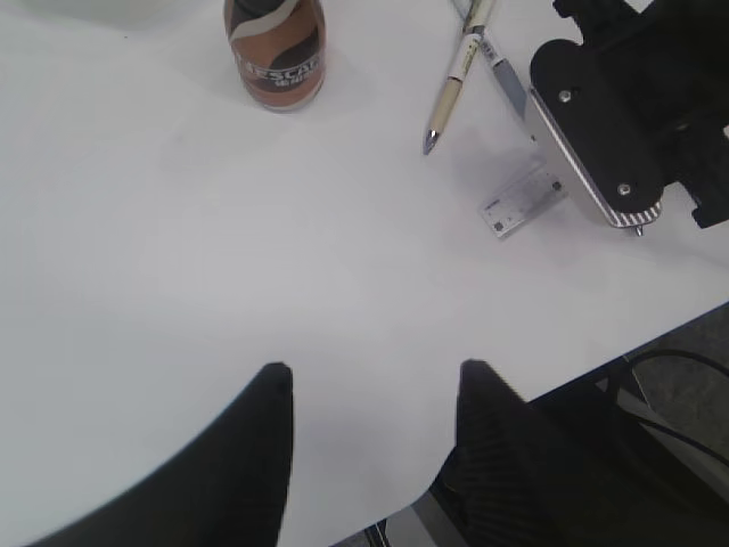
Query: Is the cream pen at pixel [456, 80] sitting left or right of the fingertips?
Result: Right
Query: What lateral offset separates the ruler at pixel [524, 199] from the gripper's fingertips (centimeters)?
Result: 10.9 centimeters to the right
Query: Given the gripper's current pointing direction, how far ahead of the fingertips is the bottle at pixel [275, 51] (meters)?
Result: About 0.230 meters
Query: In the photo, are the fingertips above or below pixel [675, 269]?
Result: Below
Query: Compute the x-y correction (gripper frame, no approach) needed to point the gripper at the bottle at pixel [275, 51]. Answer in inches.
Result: 2.1 inches to the left, then 2.6 inches up
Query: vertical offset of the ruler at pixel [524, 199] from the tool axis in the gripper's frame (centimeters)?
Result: 3.4 centimeters down
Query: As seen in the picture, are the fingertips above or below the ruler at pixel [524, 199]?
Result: Below
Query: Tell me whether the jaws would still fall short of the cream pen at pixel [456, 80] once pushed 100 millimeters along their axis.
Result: Yes
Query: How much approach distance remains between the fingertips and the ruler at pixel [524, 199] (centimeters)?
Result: About 28.7 centimeters
